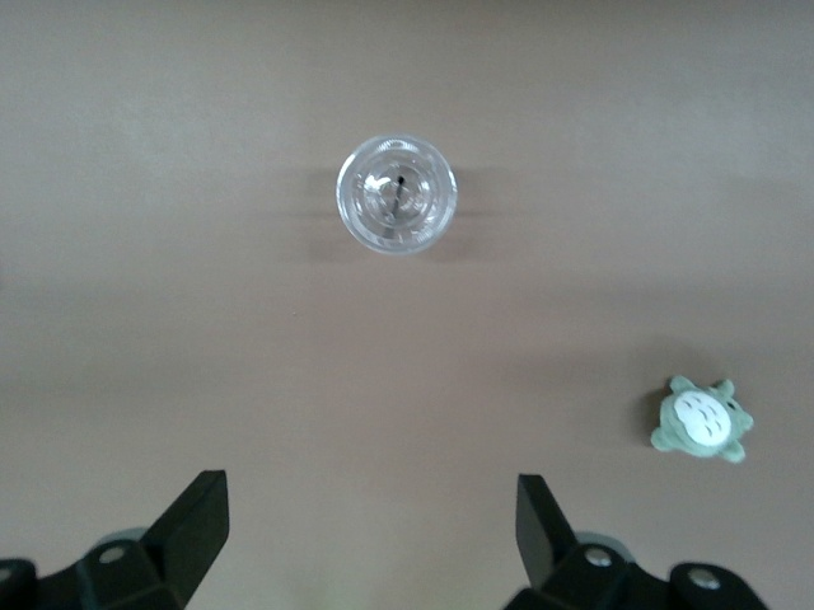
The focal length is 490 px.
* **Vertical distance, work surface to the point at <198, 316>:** 0.0 inches
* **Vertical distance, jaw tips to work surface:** 16.4 inches
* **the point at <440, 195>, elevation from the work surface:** 5.5 inches
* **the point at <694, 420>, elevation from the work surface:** 2.4 inches
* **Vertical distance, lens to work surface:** 22.1 inches
